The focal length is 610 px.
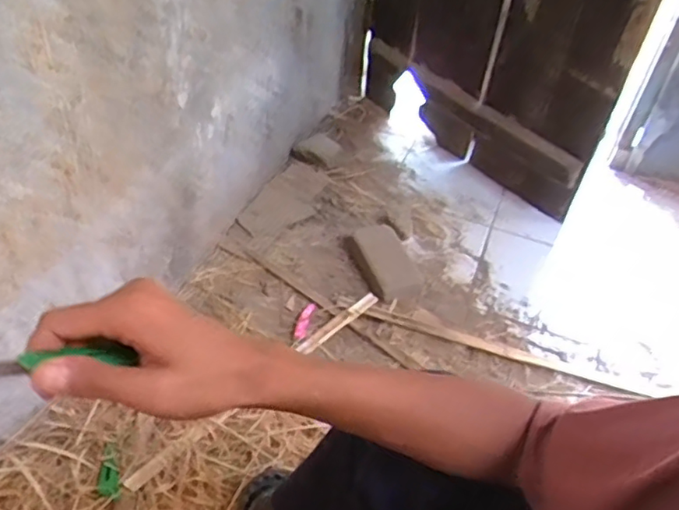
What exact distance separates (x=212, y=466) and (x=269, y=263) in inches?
21.01

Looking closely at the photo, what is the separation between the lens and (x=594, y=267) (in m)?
1.48

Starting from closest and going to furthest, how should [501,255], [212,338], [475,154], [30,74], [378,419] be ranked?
[212,338] < [378,419] < [30,74] < [501,255] < [475,154]

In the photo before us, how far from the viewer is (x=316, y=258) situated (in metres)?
1.42

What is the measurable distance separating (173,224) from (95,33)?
43.1cm

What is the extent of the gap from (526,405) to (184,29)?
0.88 m

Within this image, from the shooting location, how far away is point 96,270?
1.01 m

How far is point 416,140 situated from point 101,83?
3.582 ft

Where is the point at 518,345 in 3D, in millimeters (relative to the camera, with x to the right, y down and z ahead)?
(378, 190, 1280)

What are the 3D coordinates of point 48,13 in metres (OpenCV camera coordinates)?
(-0.373, -0.309, 0.777)

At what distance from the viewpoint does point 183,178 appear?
3.934 ft

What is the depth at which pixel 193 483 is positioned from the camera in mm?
928

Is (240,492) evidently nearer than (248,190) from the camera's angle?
Yes

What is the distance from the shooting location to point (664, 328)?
4.464 ft

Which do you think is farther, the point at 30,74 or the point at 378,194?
the point at 378,194

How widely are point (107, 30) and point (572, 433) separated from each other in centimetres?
81.4

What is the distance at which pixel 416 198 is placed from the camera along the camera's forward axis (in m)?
1.63

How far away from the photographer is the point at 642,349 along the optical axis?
1309 millimetres

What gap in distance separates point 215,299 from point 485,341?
58.3 cm

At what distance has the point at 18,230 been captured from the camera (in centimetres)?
82.8

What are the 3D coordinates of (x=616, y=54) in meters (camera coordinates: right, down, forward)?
(0.608, -0.440, 1.328)

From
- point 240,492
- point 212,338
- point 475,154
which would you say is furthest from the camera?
point 475,154

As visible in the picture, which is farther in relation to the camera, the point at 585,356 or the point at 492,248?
the point at 492,248
